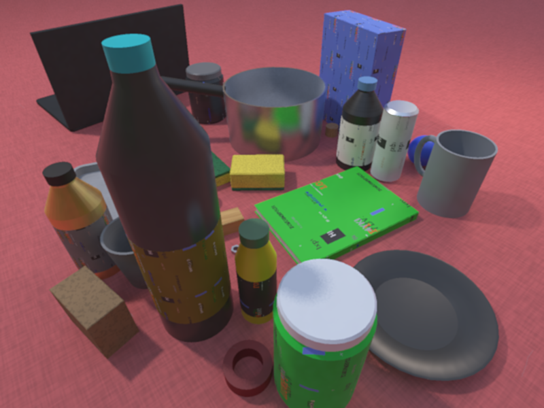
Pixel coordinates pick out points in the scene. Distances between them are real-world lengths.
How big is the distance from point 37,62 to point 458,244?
132.1 centimetres

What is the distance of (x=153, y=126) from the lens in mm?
237

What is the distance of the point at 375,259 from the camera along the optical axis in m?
0.464

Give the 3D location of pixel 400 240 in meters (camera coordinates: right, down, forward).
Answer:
(0.191, 0.054, 0.511)

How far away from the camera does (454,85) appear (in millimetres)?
947

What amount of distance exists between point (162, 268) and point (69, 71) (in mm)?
595

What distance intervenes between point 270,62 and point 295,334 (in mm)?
1007

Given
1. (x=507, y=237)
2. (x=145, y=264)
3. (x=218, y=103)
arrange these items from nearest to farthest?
1. (x=145, y=264)
2. (x=507, y=237)
3. (x=218, y=103)

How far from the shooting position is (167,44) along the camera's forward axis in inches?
32.23

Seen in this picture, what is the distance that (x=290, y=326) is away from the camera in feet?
0.826

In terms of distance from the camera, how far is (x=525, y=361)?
1.226ft

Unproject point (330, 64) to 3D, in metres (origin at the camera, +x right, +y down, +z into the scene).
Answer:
(0.121, -0.288, 0.711)

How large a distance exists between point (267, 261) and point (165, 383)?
0.168m

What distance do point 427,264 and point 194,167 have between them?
13.72 inches

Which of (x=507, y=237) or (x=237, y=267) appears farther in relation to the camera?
(x=507, y=237)

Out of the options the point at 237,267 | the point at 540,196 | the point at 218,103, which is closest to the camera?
the point at 237,267

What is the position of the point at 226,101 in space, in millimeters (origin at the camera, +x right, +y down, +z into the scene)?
(-86, -192, 649)

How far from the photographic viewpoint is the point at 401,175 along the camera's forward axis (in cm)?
63.3

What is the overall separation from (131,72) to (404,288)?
39.1cm

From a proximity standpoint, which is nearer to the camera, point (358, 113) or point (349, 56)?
point (358, 113)

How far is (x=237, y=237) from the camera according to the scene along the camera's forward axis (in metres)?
0.518

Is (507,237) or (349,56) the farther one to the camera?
(349,56)

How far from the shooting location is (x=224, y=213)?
52.2 cm
